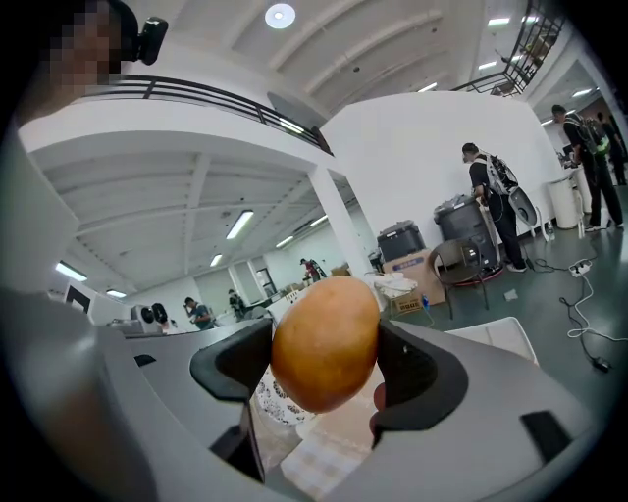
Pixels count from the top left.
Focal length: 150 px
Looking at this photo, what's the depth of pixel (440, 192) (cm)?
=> 175.0cm, roughly.
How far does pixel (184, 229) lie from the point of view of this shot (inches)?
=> 83.1in or so.
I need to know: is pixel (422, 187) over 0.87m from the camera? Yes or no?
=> Yes
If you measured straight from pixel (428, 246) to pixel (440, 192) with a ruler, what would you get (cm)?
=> Looks like 84.2cm.
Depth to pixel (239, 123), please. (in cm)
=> Roughly 105.0cm.
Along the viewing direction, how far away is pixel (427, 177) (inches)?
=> 71.2in or so.
